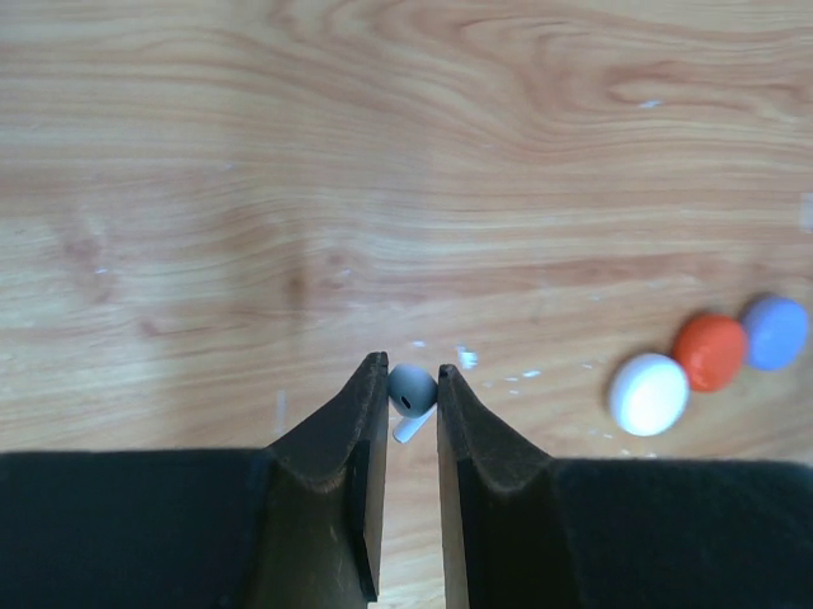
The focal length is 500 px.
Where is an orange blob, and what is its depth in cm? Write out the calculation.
Location: (709, 349)
Endpoints: (710, 315), (710, 391)
Apparent size = 391 - 315 = 76 px
Real size ~ 4.7 cm
Depth = focal length * real size / apparent size = 500 * 4.7 / 76 = 30.9 cm
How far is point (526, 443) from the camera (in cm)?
8.5
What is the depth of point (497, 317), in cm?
25.1
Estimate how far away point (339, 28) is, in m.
0.189
